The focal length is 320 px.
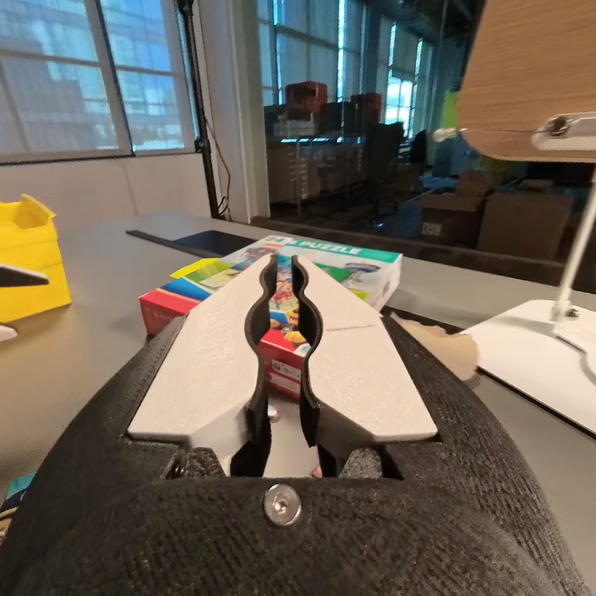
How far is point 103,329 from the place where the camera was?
0.306 metres

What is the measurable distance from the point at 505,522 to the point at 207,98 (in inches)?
153.13

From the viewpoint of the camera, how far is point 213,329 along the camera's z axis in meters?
0.091

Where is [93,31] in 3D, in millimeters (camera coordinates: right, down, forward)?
(-1621, -2114, 2332)

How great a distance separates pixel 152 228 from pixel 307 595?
69.9 cm

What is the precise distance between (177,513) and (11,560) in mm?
25

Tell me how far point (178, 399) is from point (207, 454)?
0.052 ft

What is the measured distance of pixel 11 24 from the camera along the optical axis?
1965 mm

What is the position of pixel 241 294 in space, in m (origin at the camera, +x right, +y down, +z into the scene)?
(-0.019, -0.002, 0.105)

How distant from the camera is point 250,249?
389 mm

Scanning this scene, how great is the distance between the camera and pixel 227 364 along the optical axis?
0.080 metres

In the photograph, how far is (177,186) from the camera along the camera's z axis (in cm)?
314.7

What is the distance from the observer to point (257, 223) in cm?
348.5

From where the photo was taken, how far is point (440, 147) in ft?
13.897

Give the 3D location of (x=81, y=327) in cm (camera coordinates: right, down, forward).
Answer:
(-22.0, 2.8, 31.1)

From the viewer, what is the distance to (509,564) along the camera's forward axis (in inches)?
1.85

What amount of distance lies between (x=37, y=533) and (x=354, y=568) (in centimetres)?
4.9

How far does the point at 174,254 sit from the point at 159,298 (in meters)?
0.244
